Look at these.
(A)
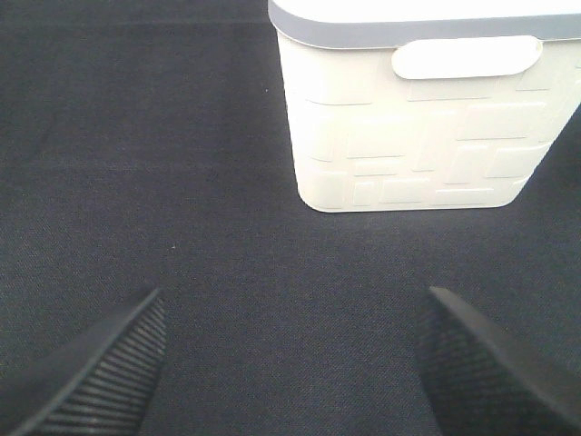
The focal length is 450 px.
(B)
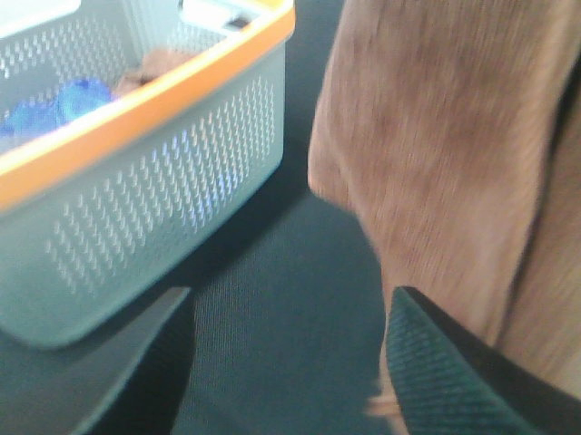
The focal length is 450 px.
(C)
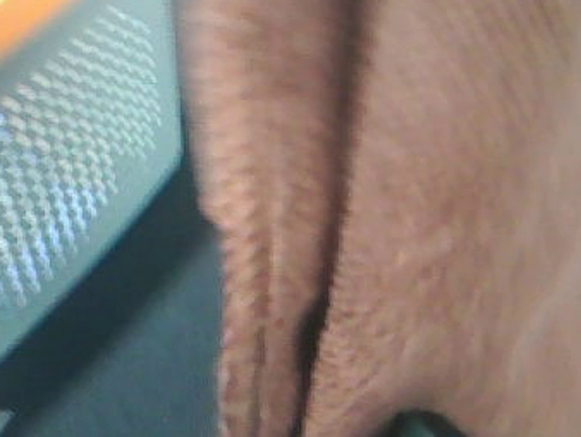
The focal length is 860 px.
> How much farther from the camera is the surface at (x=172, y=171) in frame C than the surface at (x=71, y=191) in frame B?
24.2 cm.
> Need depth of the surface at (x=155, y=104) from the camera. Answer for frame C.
48.9 cm.
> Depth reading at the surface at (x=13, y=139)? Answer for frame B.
45.5 cm.
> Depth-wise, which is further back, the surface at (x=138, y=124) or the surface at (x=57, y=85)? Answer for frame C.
The surface at (x=138, y=124).
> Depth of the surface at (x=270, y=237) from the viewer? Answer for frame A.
42.7 cm.
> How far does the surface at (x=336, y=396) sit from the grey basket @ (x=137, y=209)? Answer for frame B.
21.0 cm.
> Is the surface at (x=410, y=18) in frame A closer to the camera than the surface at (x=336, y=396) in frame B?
Yes.
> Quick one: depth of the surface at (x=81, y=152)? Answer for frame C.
43.5 cm.
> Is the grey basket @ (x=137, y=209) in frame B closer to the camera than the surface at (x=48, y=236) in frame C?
Yes.
